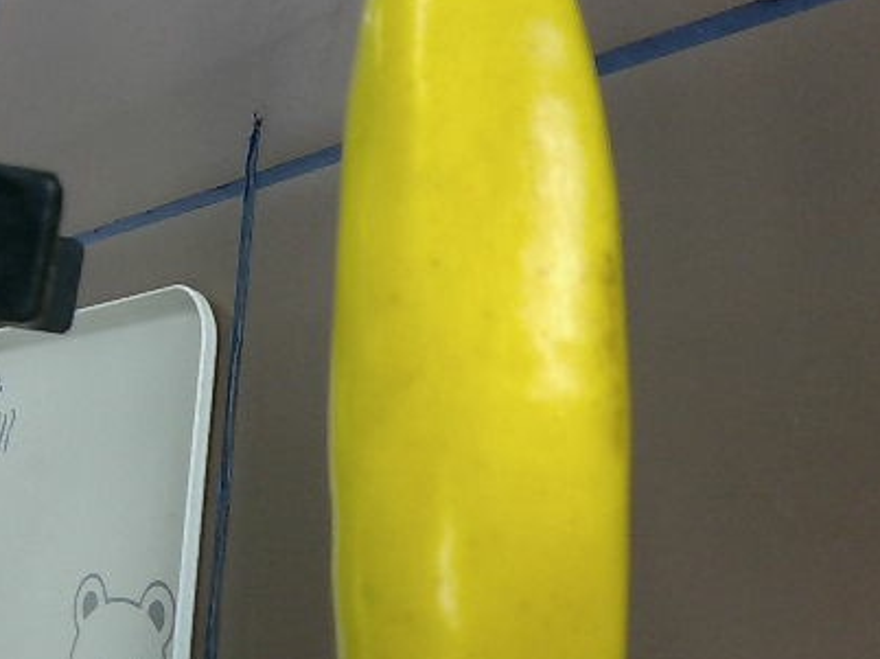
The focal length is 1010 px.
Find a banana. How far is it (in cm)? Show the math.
Position in the image: (478, 351)
Edge pixels: (333, 329), (624, 329)
Size in pixels = 624 - 333 = 291 px
True size: about 3.4 cm
Depth = focal length * true size / size in pixels = 1010 * 3.4 / 291 = 11.8 cm
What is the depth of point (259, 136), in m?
0.56
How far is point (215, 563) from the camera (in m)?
0.50
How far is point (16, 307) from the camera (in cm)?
16.7
